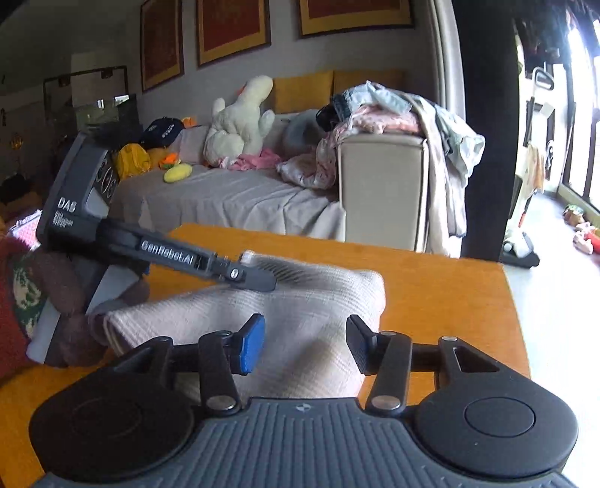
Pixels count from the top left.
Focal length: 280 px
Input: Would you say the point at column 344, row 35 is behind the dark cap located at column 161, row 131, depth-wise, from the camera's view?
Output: no
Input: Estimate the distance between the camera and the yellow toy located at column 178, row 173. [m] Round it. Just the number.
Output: 1.4
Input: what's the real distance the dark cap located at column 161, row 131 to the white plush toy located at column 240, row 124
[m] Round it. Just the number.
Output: 0.9
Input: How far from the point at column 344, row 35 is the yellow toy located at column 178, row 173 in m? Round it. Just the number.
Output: 1.2
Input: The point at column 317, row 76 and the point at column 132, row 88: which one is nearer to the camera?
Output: point at column 317, row 76
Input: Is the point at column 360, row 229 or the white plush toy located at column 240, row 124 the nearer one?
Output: point at column 360, row 229
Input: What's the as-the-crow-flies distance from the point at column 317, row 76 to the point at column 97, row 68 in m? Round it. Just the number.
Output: 2.5
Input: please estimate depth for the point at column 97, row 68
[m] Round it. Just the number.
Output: 1.8
